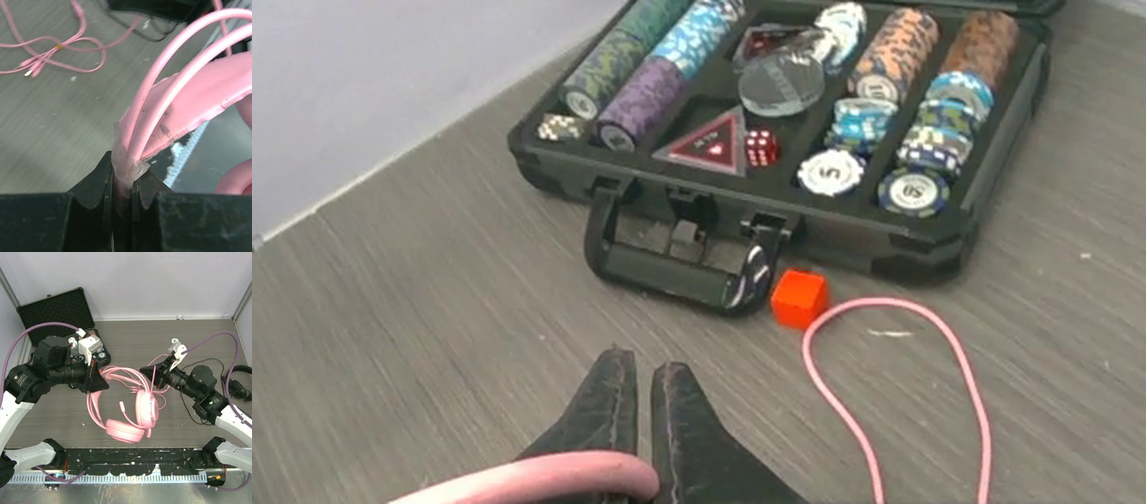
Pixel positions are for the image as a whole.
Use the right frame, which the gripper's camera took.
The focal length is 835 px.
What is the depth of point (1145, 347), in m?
0.44
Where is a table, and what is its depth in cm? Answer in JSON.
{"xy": [903, 385], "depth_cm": 45.8}
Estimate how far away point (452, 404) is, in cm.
53.1
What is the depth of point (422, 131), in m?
0.81
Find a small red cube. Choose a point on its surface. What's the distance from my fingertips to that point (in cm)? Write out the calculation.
Where the fingertips would meet: at (644, 378), depth ~ 14.9 cm
Small red cube: at (796, 300), depth ~ 48.5 cm
Forward = object depth - fingertip depth = 48.5 - 14.9 = 33.6 cm
Right of the fingertips ~ 8.2 cm
Down from the fingertips ~ -0.4 cm
Distance = sqrt(forward**2 + right**2 + down**2) = sqrt(33.6**2 + 8.2**2 + (-0.4)**2) = 34.6 cm
